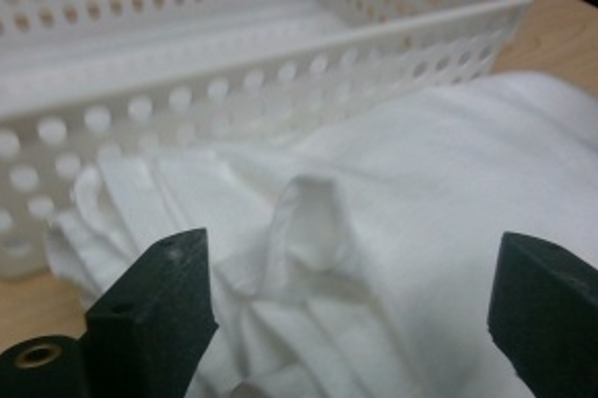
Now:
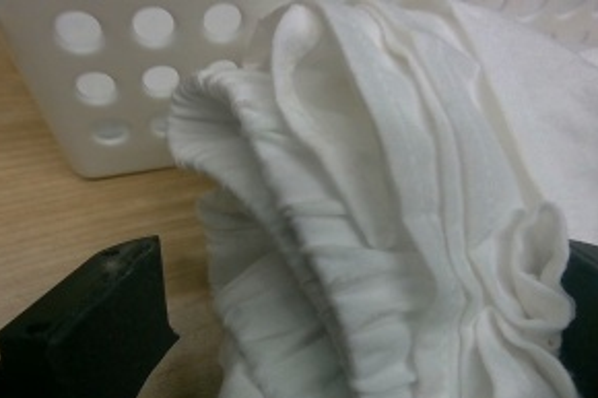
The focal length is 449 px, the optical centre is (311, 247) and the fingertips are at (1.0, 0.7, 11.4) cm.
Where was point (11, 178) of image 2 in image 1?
out of view
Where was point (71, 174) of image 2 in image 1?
out of view
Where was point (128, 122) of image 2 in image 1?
[27, 238]
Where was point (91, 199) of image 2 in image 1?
[12, 293]
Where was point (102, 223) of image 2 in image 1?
[19, 307]
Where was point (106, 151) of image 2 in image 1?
[17, 260]
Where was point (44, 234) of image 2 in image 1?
out of view
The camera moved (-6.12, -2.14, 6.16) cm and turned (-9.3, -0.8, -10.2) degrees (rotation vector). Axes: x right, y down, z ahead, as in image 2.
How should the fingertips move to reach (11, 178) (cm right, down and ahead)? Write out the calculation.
Same point in image 1: out of view, so can't triangulate
Depth by eye ≈ 13.2 cm
Right of the camera = (x − centre x) × depth ÷ focal length = (11 − 311) × 13.2 ÷ 449 = -8.8 cm
Down from the camera = (y − centre y) × depth ÷ focal length = (178 − 247) × 13.2 ÷ 449 = -2.0 cm
From the fingertips = (right, down, depth) − fingertips = (-8.8, -2.0, 13.2) − (1.0, 0.7, 11.4) = (-9.8, -2.7, 1.8) cm
Would the fingertips close on that exact spot? no
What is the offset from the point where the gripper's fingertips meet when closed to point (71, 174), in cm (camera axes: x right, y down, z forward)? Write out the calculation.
Same point in image 1: out of view, so can't triangulate
Depth by eye ≈ 13.6 cm
Right of the camera = (x − centre x) × depth ÷ focal length = (71 − 311) × 13.6 ÷ 449 = -7.3 cm
Down from the camera = (y − centre y) × depth ÷ focal length = (174 − 247) × 13.6 ÷ 449 = -2.2 cm
From the fingertips = (right, down, depth) − fingertips = (-7.3, -2.2, 13.6) − (1.0, 0.7, 11.4) = (-8.3, -2.9, 2.2) cm
Would the fingertips close on that exact spot? no
